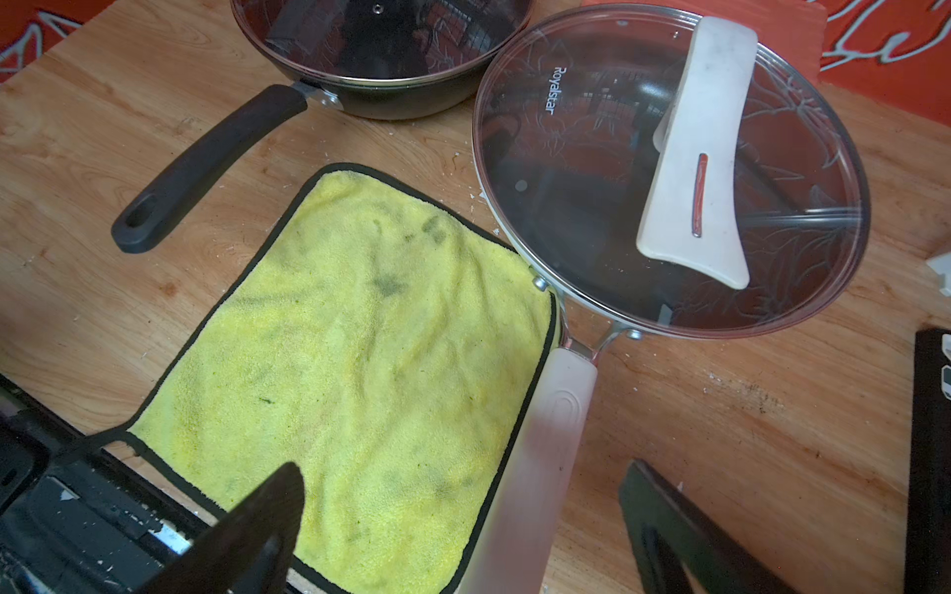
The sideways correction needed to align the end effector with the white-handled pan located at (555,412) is 4.9 centimeters right.
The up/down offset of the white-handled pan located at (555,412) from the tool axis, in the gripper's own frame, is 5.0 centimeters down.
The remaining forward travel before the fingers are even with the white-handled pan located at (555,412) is 7.3 centimeters.
